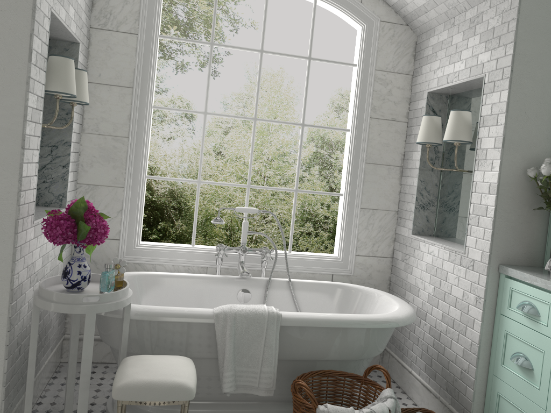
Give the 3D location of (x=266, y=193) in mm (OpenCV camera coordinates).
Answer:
(-165, 138, 8880)

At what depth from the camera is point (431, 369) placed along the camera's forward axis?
126 inches

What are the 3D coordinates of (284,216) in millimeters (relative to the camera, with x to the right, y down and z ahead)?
(177, 565, 8972)

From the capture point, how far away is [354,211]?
383 cm

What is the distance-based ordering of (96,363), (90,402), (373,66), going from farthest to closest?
1. (373,66)
2. (96,363)
3. (90,402)

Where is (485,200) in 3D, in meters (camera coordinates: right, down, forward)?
(1.24, 0.08, 2.80)

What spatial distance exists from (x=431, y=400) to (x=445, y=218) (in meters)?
1.27

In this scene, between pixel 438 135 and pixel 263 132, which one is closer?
pixel 438 135

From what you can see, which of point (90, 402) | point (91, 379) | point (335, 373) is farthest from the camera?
point (91, 379)

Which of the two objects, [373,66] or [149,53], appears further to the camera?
[373,66]

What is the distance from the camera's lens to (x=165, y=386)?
2.05 m

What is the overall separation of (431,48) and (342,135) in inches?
216

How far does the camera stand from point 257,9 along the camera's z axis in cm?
866

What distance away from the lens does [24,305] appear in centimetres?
246

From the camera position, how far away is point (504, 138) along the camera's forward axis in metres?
2.71

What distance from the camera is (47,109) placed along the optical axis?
3.10 m

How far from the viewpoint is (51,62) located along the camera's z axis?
2548 millimetres

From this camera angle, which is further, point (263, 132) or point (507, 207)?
point (263, 132)

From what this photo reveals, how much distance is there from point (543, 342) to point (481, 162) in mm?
1050

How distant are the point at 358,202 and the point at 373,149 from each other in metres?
0.44

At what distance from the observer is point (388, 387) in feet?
8.03

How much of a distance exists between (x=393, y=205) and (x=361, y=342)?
1403 mm

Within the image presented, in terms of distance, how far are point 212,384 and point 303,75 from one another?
23.0 feet
